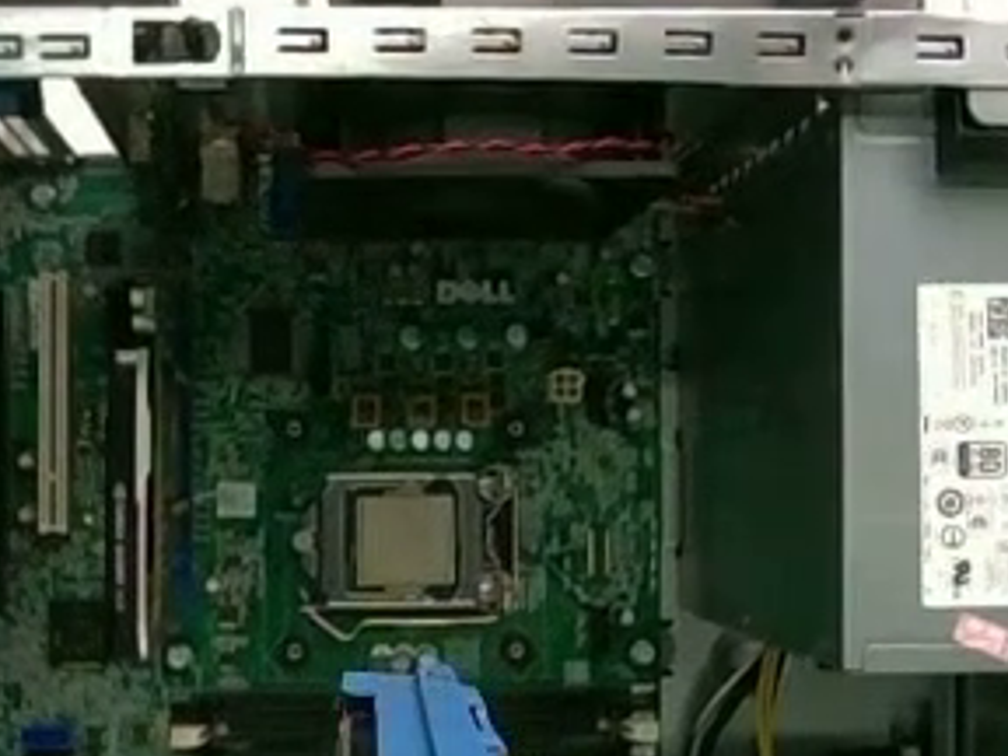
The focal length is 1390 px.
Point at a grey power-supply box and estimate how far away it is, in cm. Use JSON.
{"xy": [929, 383], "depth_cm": 33.2}
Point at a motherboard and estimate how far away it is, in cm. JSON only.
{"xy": [260, 460], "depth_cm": 46.5}
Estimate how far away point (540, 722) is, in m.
0.464
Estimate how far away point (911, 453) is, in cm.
33.2
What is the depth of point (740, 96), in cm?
33.5
